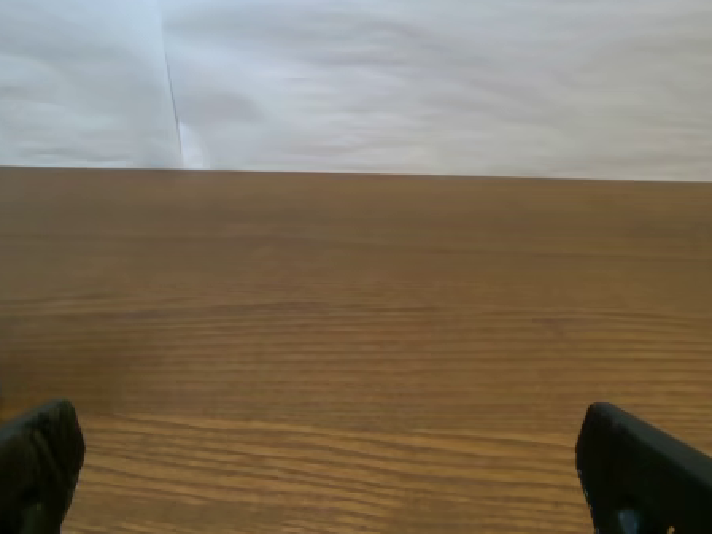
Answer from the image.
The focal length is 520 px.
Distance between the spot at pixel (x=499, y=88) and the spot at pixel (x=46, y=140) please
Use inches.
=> 21.5
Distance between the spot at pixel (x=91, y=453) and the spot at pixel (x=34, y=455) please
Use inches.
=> 9.7
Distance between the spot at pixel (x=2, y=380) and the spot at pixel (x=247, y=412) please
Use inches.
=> 6.7
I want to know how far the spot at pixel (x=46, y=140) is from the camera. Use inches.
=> 24.7
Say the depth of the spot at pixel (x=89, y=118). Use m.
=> 0.609
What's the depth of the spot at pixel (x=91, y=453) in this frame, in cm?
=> 29.1
